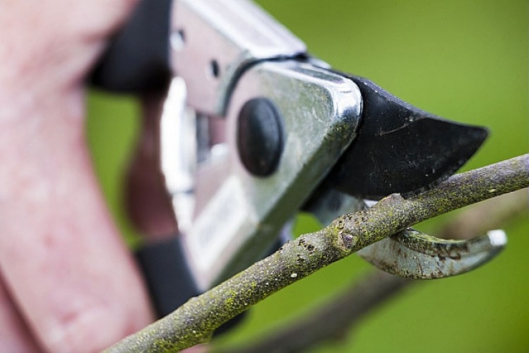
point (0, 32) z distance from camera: 33.2 cm
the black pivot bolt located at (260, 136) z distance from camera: 29.9 cm
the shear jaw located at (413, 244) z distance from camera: 25.2 cm
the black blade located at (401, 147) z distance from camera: 25.5 cm
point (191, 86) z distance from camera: 35.1 cm
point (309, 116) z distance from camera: 28.1 cm
